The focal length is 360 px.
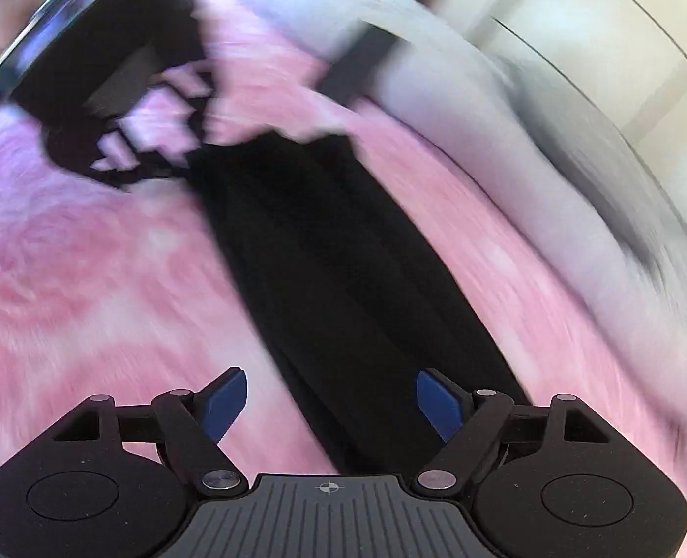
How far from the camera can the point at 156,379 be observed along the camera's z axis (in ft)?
0.60

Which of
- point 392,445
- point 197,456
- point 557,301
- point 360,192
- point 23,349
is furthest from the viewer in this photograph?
point 557,301

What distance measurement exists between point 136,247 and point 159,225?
0.03m

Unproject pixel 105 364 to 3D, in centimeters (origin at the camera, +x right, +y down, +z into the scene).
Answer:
(-13.3, 4.8, 17.1)

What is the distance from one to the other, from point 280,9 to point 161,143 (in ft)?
1.44

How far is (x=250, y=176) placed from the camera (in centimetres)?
29.5

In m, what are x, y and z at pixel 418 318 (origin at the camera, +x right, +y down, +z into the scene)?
(0.060, 0.031, 0.285)

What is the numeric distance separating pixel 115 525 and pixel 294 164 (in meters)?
0.30

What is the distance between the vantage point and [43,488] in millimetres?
40

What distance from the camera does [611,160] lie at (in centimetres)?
45.1

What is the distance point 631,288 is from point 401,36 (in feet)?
1.69

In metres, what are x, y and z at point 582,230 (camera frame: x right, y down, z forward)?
(0.342, -0.069, 0.439)

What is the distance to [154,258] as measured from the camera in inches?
8.81

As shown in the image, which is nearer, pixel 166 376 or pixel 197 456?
pixel 197 456

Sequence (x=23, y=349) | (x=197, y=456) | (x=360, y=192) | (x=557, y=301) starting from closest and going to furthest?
(x=197, y=456)
(x=23, y=349)
(x=360, y=192)
(x=557, y=301)

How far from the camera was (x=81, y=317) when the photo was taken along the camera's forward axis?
0.18 meters

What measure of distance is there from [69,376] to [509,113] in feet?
2.02

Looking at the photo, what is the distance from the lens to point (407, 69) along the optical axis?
470mm

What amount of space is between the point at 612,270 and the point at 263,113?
51.5 centimetres

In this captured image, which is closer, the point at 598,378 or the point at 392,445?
the point at 392,445

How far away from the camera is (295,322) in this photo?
0.24m

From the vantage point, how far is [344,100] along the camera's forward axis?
470mm

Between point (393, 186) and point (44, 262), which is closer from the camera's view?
point (44, 262)
